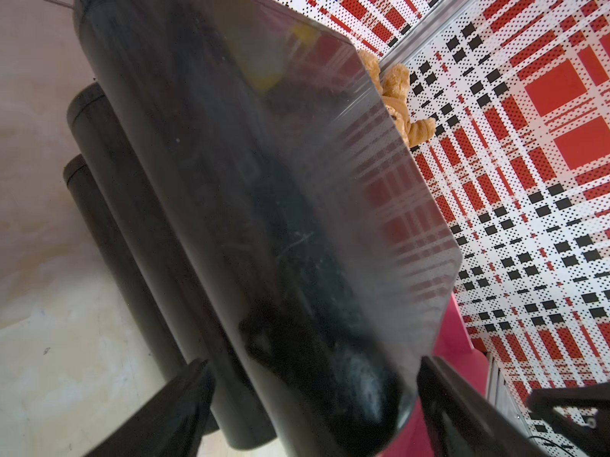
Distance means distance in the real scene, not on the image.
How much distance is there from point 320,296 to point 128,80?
10.7 cm

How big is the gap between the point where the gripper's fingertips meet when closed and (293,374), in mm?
9

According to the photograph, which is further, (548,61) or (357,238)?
(548,61)

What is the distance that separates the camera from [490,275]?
2.043 feet

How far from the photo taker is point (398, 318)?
11.1 cm

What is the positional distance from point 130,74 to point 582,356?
2.859 ft

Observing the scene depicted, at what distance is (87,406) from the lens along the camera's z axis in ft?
0.561

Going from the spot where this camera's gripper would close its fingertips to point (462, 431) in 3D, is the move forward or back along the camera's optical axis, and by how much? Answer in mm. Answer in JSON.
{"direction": "back", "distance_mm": 27}

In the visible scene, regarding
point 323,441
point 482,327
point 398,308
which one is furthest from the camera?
point 482,327

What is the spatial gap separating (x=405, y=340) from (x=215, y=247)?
0.086 meters

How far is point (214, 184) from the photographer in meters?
0.097

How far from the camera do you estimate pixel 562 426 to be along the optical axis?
0.595 ft

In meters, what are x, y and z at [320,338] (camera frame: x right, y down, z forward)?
(0.006, 0.036, 0.089)

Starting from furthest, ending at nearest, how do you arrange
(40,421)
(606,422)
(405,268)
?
(606,422) → (40,421) → (405,268)

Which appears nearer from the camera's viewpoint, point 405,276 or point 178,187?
point 178,187

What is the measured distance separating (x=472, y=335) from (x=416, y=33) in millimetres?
731

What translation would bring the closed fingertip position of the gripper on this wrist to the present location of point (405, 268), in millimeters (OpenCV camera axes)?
(50, -29, 39)

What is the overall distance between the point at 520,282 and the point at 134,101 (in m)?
0.772

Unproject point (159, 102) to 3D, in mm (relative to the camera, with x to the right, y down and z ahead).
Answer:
(-55, -45, 99)

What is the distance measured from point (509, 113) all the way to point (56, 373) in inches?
30.15

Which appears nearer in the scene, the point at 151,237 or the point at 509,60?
the point at 151,237

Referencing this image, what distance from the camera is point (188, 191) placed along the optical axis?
10.0cm

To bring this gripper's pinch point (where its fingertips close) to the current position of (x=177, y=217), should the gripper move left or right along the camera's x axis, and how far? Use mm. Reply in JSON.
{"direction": "left", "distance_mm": 55}

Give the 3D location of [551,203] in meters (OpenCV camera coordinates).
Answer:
(0.522, -0.049, 0.521)

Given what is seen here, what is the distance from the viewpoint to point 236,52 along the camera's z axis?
108mm

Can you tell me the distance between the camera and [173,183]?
10.2 centimetres

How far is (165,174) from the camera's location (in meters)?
0.103
